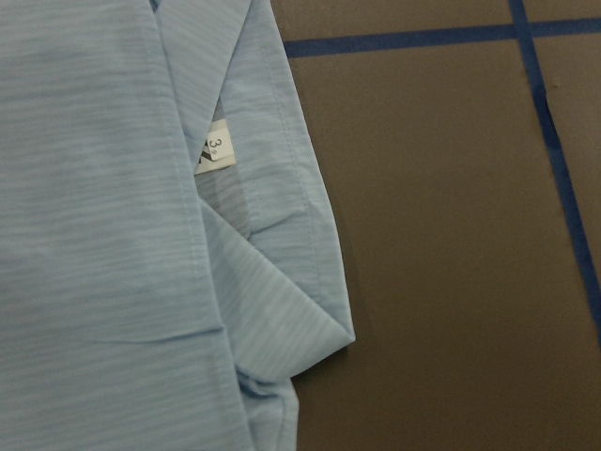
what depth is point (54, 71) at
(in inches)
It's about 8.4 in away.
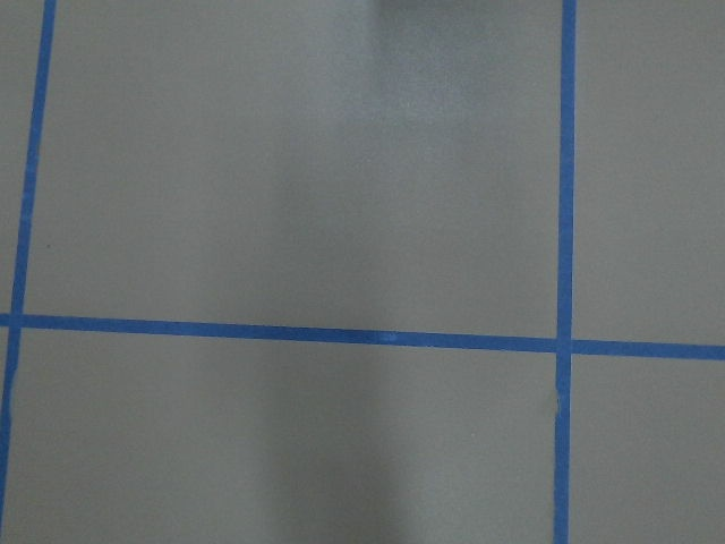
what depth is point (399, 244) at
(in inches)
It's about 14.7 in away.
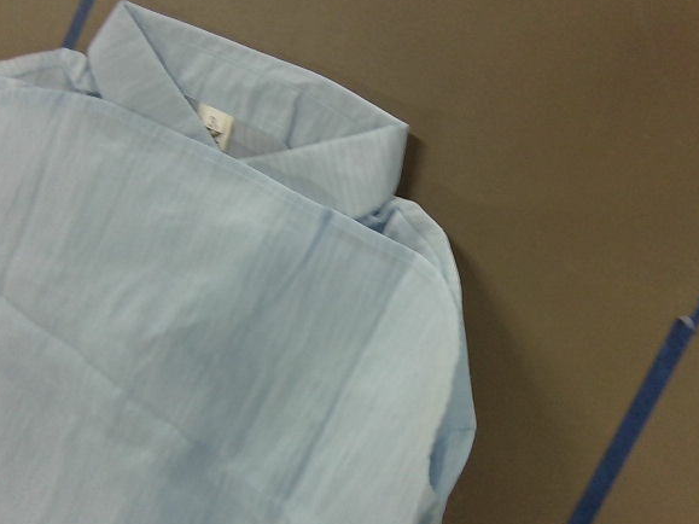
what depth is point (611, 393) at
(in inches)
It's about 10.9 in away.
